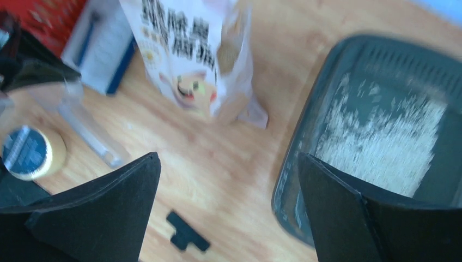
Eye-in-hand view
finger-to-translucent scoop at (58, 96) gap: 11.8 in
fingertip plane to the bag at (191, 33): 6.9 in
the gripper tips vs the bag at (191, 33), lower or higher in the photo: Lower
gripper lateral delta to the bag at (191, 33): Left by 1.5 in
